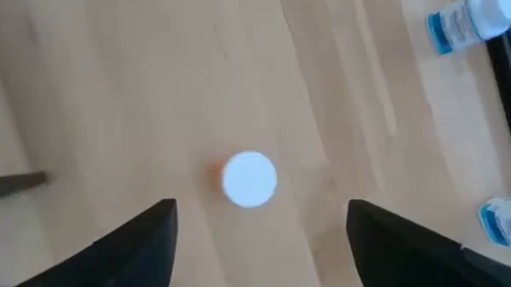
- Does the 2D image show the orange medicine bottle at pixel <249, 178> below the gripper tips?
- no
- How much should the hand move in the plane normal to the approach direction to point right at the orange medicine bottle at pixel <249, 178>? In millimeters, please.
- 10 mm right and 63 mm down
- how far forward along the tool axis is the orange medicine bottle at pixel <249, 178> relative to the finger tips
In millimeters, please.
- about 169 mm
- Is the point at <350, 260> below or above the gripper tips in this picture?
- below
